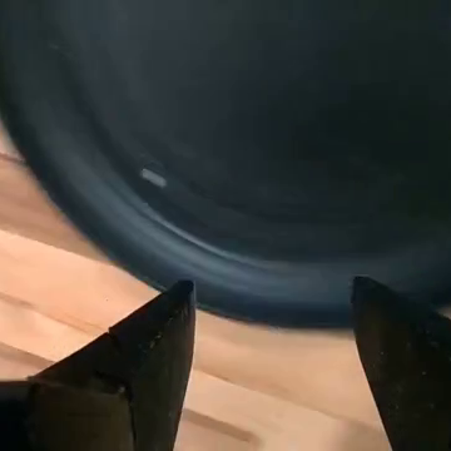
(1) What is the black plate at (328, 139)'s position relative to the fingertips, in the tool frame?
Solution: Right: 2.0cm, up: 3.5cm, forward: 3.9cm.
